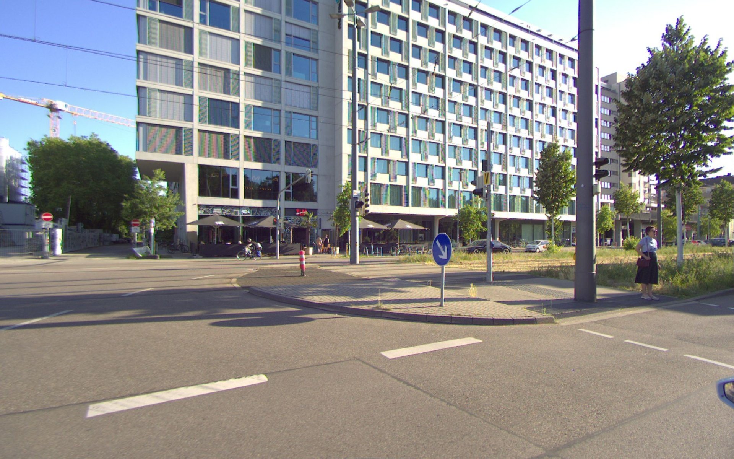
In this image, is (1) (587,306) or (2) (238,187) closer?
(1) (587,306)

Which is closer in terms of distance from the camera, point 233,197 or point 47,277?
point 47,277

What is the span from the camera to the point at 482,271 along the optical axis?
13182mm

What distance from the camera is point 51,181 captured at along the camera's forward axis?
2851 inches

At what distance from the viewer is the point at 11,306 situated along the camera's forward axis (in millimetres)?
6882

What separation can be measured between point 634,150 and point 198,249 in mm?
29341

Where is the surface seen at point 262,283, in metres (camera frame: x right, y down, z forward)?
(-2.57, 1.18, 9.01)

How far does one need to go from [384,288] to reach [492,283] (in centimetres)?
358

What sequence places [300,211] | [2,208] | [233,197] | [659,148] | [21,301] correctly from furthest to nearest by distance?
[2,208]
[300,211]
[233,197]
[659,148]
[21,301]

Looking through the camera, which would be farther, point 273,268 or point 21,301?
point 273,268

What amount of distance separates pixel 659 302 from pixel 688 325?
7.36ft

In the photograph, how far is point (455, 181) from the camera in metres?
49.6

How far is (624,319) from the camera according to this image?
654 cm

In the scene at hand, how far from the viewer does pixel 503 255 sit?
22707 millimetres

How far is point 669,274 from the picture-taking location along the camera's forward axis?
36.5ft

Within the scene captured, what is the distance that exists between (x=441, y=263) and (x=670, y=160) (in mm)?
9391

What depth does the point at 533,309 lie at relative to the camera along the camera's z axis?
673 cm

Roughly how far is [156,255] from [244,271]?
20.0 metres

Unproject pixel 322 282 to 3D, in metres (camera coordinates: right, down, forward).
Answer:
(-1.19, 1.19, 9.43)

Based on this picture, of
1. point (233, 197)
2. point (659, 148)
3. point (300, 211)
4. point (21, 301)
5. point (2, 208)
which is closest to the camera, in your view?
point (21, 301)

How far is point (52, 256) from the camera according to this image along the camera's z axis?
27124 mm

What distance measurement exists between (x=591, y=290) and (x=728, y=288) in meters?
5.34

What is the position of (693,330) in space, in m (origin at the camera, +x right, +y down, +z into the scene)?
(5.14, 1.50, 5.98)
